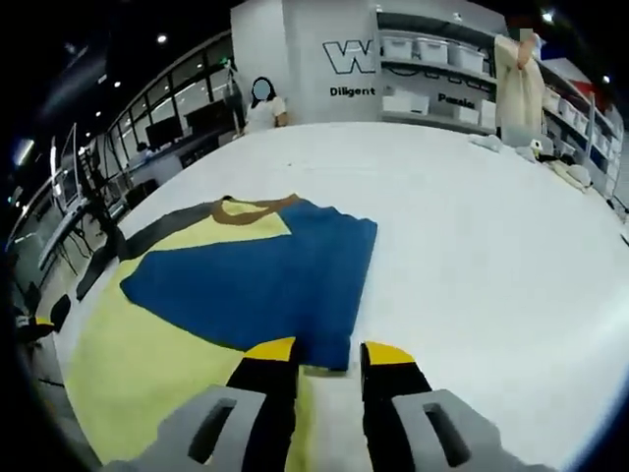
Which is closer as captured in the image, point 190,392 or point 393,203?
point 190,392

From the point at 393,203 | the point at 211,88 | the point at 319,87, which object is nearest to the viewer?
the point at 393,203

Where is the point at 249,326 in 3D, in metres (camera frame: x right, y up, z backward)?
(-0.056, -0.059, -0.137)

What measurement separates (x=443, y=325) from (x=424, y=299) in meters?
0.028

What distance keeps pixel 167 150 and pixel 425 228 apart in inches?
102.99

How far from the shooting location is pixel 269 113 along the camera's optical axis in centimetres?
172.9

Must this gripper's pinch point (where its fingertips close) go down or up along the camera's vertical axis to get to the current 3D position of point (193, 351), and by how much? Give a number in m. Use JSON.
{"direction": "down", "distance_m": 0.028}

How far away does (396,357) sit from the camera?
83mm

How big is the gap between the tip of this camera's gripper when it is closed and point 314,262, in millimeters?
70

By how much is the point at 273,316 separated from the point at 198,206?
27.1 cm

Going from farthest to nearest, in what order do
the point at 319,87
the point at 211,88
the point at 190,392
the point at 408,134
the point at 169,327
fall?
the point at 211,88
the point at 319,87
the point at 408,134
the point at 169,327
the point at 190,392

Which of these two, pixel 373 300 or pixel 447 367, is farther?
pixel 373 300

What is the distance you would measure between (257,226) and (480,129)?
7.250ft

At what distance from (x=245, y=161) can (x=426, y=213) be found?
450 millimetres

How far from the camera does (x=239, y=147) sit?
0.646 meters

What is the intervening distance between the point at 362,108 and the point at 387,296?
2.530 m

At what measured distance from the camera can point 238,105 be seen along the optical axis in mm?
1840

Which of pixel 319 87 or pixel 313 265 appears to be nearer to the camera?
pixel 313 265

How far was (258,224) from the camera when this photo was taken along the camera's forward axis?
234 mm

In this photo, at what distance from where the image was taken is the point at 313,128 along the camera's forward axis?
75.0cm

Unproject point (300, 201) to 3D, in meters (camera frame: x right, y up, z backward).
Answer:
(-0.034, 0.059, -0.263)

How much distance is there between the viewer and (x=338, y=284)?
15.8 centimetres

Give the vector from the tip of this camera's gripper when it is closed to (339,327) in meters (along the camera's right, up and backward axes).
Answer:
(-0.002, 0.002, -0.002)

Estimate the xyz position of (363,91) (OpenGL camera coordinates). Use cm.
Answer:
(42.7, 178.7, -189.1)

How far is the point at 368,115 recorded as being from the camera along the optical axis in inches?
81.33

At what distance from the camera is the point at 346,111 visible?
208.5cm

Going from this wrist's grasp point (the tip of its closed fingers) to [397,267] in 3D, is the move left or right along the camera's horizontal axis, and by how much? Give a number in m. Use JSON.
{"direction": "right", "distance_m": 0.051}
